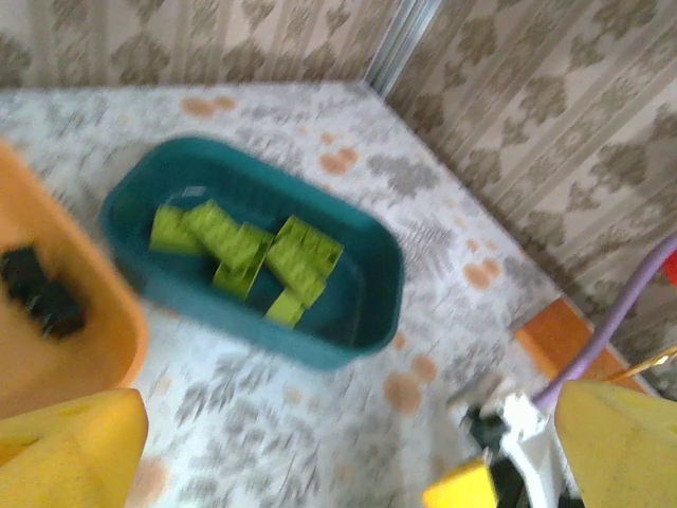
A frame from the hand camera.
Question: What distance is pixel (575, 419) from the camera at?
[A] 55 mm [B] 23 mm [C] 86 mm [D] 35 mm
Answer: C

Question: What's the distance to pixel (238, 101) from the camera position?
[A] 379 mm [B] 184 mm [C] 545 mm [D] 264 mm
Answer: C

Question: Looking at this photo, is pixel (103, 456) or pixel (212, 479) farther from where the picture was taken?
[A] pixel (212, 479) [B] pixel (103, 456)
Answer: A

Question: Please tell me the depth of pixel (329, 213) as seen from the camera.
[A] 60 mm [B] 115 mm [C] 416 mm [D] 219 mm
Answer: C

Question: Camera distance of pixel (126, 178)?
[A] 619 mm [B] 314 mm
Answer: B

